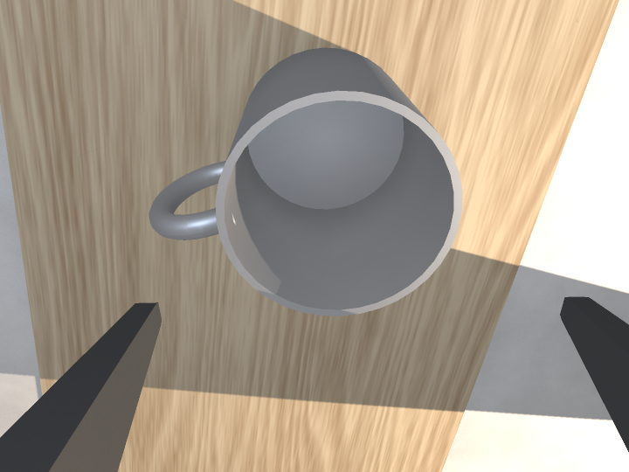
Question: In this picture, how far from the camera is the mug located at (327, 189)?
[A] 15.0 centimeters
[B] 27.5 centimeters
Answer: B

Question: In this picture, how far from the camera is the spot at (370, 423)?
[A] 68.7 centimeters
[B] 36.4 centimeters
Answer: B

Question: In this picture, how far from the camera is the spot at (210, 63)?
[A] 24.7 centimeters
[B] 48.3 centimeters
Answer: A

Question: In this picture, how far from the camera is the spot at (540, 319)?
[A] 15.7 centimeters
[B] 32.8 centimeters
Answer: B

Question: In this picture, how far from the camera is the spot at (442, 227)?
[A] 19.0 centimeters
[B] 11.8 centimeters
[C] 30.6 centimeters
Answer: A

